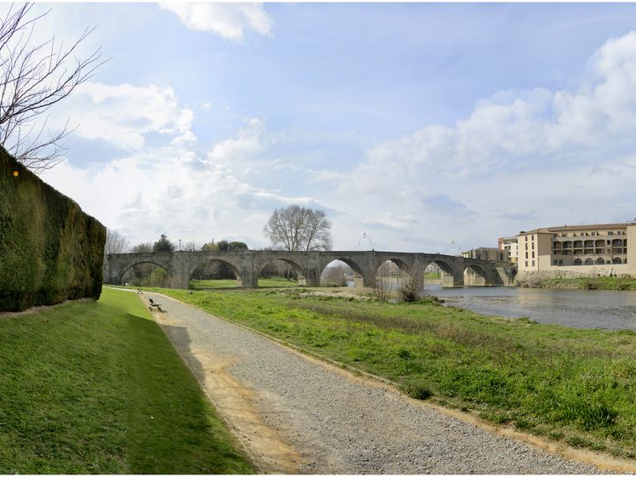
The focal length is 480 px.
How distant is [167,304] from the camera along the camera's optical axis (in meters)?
30.8

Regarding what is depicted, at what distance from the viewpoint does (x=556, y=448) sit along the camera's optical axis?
6.87 meters

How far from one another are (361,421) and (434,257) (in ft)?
232

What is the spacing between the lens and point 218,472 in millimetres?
6090

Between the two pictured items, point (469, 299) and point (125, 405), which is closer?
point (125, 405)

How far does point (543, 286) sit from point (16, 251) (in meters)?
72.4

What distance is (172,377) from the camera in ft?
35.0

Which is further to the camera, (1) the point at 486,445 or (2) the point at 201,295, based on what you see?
(2) the point at 201,295

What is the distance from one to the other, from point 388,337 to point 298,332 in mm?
3455

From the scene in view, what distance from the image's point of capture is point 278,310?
25132 mm

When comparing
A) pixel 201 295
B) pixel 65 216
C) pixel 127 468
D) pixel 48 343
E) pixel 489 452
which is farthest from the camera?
pixel 201 295

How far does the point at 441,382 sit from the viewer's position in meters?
10.1

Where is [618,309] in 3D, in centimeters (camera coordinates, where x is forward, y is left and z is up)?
(3448, -2229, -524)

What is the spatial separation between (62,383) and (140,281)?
65.8 meters

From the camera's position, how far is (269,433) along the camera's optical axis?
7.82 m

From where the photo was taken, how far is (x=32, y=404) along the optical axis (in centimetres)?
648

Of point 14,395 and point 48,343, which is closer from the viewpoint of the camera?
point 14,395

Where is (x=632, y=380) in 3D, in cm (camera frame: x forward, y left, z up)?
(891, -603, -273)

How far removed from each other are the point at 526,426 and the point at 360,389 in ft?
12.0

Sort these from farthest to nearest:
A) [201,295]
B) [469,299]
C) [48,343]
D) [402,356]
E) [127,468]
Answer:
[469,299], [201,295], [402,356], [48,343], [127,468]

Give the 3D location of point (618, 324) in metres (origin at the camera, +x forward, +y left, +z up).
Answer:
(25.94, -16.77, -4.80)

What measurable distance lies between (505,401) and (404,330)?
1053cm

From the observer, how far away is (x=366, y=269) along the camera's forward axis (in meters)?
70.6
